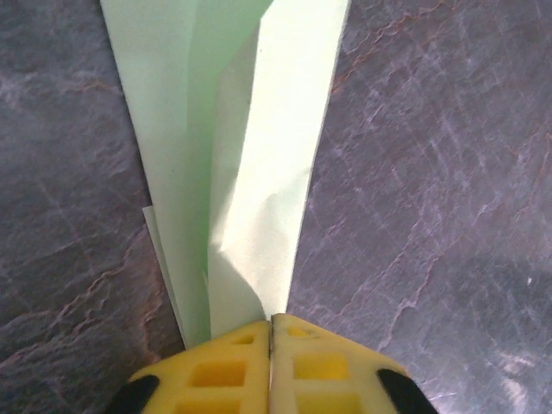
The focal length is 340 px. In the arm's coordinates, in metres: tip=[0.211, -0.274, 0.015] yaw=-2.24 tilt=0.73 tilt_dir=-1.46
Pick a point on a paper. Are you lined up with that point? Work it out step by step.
Paper: pixel (227, 141)
Where the gripper would land if lowered straight down: (265, 327)
Error right in the image ≈ -0.013 m
Error up in the image ≈ 0.052 m
Image right, in the arm's axes = (cos(yaw), sin(yaw)) = (cos(-2.24), sin(-2.24)) = (-0.620, -0.784)
Image up, in the arm's axes = (-sin(yaw), cos(yaw)) = (0.784, -0.620)
Move = error right × image right + error up × image up = -0.013 × (-0.620, -0.784) + 0.052 × (0.784, -0.620) = (0.049, -0.022) m
Target = tip + move = (0.211, -0.274) + (0.049, -0.022) = (0.260, -0.296) m
Length of the move = √(0.049² + (-0.022)²) = 0.054 m
Lined up (within 0.02 m)? 0.054 ≥ 0.02, so no
